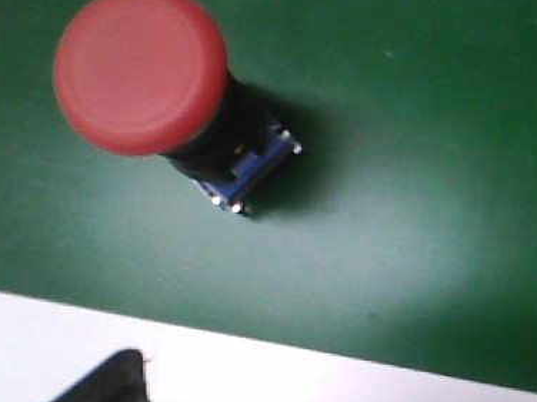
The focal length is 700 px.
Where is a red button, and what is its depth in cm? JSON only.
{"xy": [140, 63], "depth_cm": 13.8}
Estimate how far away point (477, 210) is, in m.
0.213
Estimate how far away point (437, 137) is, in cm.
21.8
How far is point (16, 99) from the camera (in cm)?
23.4
